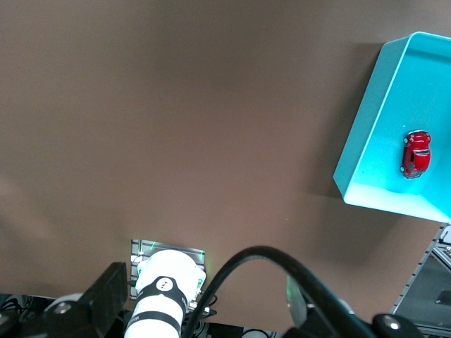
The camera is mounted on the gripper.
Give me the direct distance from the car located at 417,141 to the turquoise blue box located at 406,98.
0.089 m
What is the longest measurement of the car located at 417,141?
0.099 m
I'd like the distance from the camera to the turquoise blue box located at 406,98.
0.536 m
